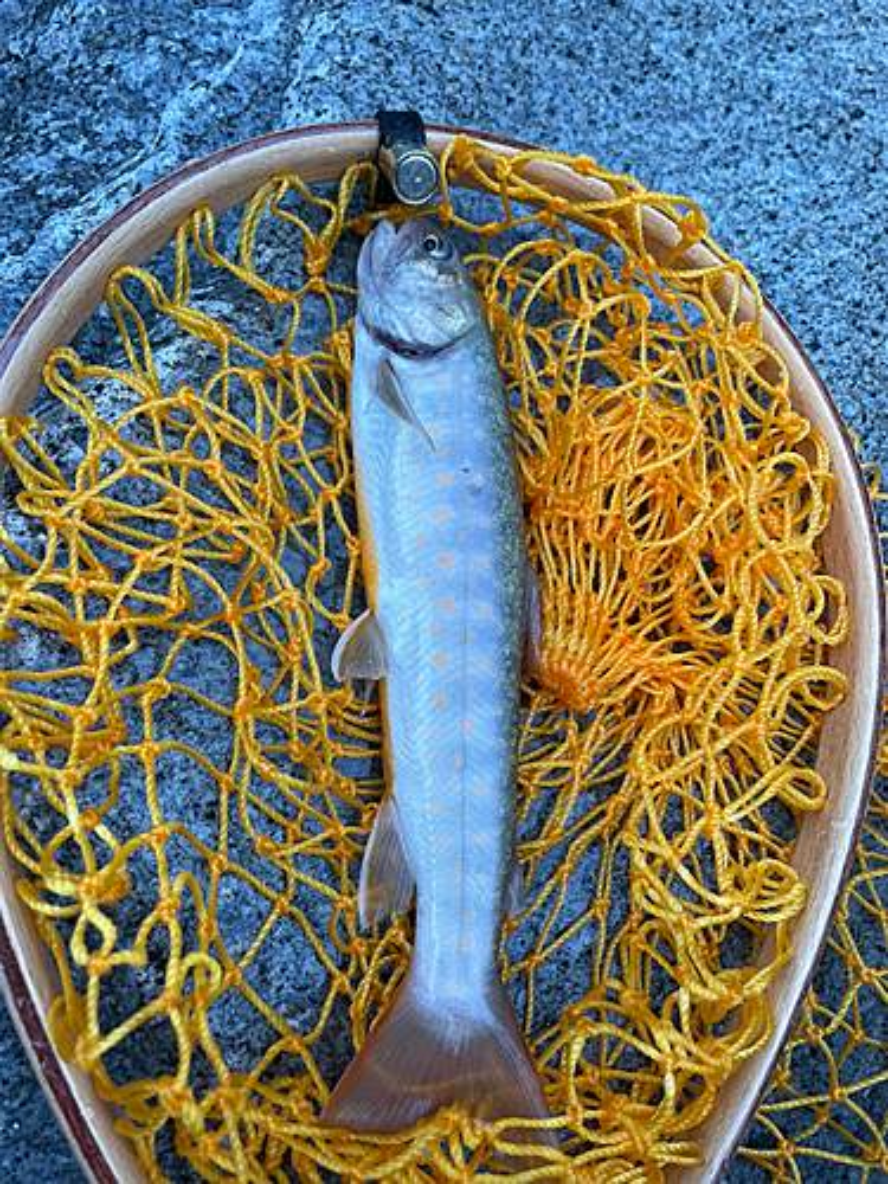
Query: What does the fish measure lengthwise (meters)? Tell me briefly.
Result: Measured along its longest side, the fish is about 0.248 m.
Query: Let's figure out how wide the black net clip is. [meters] Tell me briefly.
Result: The width across the black net clip works out to 0.015 m.
Query: How far into the scene is the fish, counting from the camera (meters)? Tell me briefly.
Result: The range from the camera to the fish is 0.438 m.
Query: I need the width of the fish. [meters] Tell me briefly.
Result: The span of the fish from edge to edge is 0.056 m.
